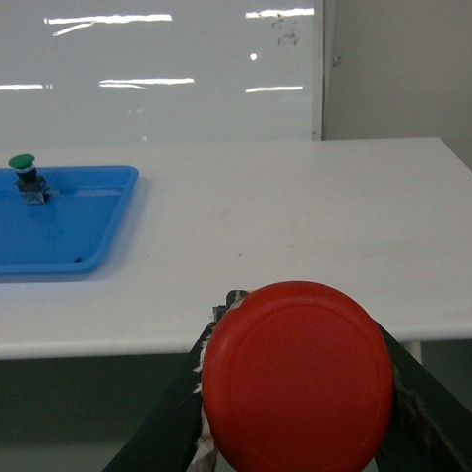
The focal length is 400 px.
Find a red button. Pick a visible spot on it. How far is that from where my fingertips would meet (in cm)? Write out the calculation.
Where the fingertips would meet: pixel (289, 337), depth ≈ 10.0 cm
Red button: pixel (298, 381), depth ≈ 6.8 cm
Forward = object depth - fingertip depth = 6.8 - 10.0 = -3.2 cm
Right of the fingertips ≈ -0.1 cm
Down from the fingertips ≈ 0.0 cm
Distance = sqrt(forward^2 + right^2 + down^2) = sqrt((-3.2)^2 + (-0.1)^2 + 0.0^2) = 3.2 cm
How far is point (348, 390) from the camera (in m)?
0.068
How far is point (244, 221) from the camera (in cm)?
61.3
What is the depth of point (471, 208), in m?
0.640
